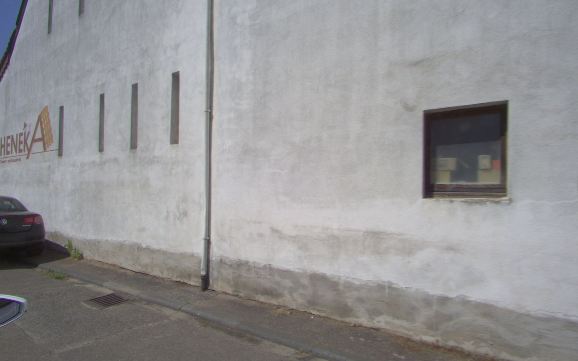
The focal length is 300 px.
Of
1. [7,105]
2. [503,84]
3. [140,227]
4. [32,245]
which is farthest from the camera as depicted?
[7,105]

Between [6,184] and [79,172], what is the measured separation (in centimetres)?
485

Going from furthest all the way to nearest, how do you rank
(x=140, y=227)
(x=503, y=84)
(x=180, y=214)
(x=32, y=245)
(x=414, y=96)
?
(x=32, y=245) > (x=140, y=227) > (x=180, y=214) > (x=414, y=96) > (x=503, y=84)

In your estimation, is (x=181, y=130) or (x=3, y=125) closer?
(x=181, y=130)

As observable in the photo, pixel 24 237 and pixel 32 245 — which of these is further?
pixel 32 245

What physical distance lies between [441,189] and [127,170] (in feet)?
18.5

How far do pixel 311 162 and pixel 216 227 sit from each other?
189cm

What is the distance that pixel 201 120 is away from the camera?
16.0 feet

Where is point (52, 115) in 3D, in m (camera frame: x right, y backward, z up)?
(-6.29, -7.84, 1.79)

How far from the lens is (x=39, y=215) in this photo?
22.1ft

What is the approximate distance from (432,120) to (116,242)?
20.1ft

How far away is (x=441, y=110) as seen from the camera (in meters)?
3.07

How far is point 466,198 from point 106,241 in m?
6.61

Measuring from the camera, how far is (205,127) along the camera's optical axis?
477 cm

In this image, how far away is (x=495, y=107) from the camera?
289 centimetres

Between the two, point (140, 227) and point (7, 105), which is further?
point (7, 105)

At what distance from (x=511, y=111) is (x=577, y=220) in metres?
1.05

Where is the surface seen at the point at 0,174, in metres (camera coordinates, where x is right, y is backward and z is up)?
(-9.63, -9.85, 0.38)

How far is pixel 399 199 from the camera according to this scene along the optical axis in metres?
3.21

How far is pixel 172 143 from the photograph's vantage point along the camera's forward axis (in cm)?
525

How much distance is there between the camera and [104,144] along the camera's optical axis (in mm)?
6581

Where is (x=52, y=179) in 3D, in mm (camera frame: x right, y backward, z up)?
(-6222, -7756, 162)

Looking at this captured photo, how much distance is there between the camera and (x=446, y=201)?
298 centimetres
